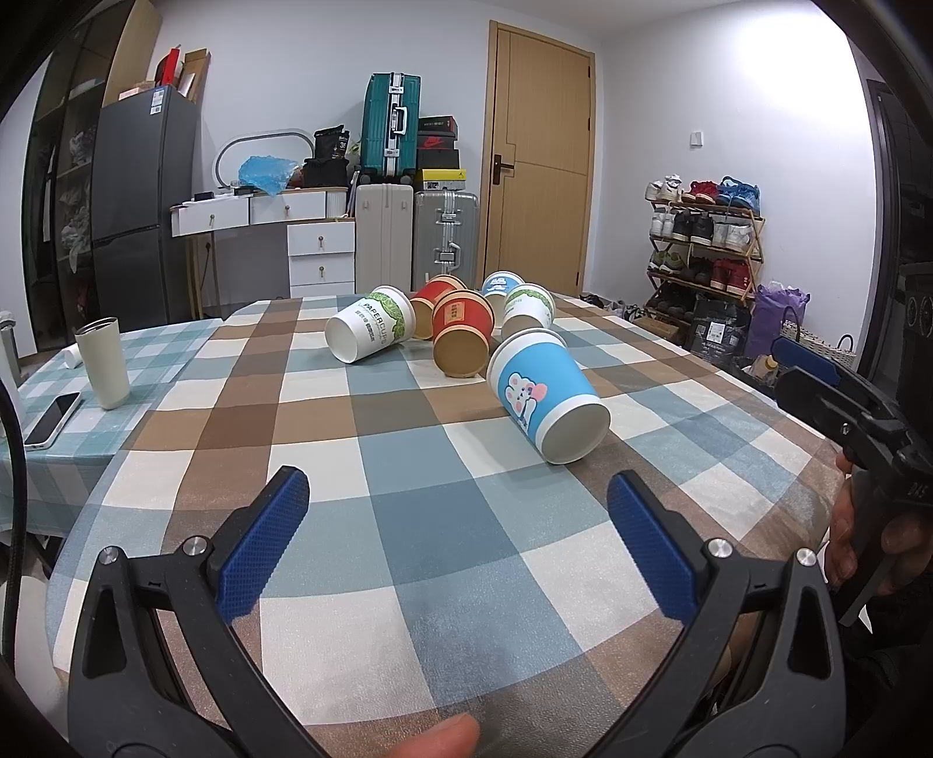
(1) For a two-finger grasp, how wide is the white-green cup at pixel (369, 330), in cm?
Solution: Roughly 5.9 centimeters.
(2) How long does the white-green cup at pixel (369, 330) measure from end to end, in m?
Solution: Roughly 0.103 meters.
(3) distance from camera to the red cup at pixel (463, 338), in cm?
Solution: Roughly 33.4 centimeters.
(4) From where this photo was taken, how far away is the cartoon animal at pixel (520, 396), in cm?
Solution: Roughly 24.3 centimeters.
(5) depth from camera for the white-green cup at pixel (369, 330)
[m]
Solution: Roughly 0.362 meters.
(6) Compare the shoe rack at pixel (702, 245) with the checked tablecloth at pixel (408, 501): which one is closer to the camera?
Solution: The checked tablecloth.
